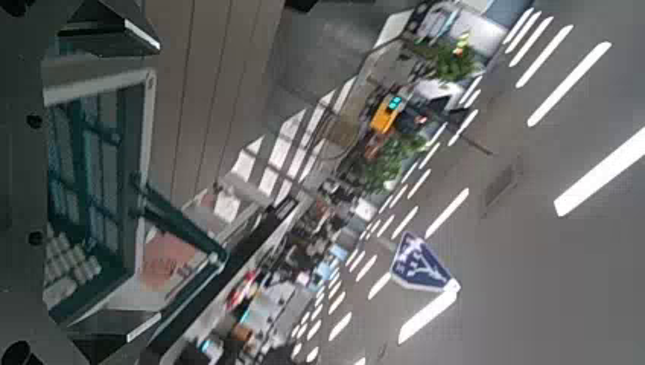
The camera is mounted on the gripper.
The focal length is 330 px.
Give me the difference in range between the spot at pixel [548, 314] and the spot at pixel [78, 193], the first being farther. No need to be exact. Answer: about 1.8 m
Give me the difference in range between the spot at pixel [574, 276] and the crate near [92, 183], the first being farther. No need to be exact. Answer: about 1.8 m
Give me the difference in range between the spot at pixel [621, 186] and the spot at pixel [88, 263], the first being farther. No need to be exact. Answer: about 1.9 m
